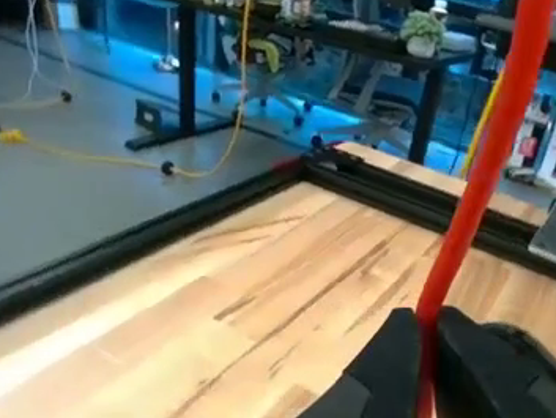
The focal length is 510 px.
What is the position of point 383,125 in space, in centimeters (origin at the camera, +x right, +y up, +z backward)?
(59.6, 46.8, -283.4)

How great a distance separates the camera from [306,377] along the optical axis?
343 mm

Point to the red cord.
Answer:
(489,160)

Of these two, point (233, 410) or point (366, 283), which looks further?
point (366, 283)

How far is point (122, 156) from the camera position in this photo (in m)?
2.67

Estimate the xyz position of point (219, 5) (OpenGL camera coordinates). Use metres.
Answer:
(-0.218, 0.805, -2.145)

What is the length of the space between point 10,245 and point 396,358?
6.691 ft

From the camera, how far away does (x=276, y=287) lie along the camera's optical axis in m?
0.43

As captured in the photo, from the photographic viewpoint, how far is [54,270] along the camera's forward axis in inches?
16.01

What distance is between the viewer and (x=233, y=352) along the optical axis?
361 mm

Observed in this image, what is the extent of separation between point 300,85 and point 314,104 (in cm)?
26.6

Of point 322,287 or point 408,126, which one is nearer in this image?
point 322,287

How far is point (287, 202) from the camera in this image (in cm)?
58.1

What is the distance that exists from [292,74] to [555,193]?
1796 millimetres

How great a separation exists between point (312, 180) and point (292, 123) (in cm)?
285.8

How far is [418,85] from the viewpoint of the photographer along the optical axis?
2680 mm

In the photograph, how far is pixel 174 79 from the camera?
153.77 inches

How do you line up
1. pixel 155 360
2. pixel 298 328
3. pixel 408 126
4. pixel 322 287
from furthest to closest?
1. pixel 408 126
2. pixel 322 287
3. pixel 298 328
4. pixel 155 360
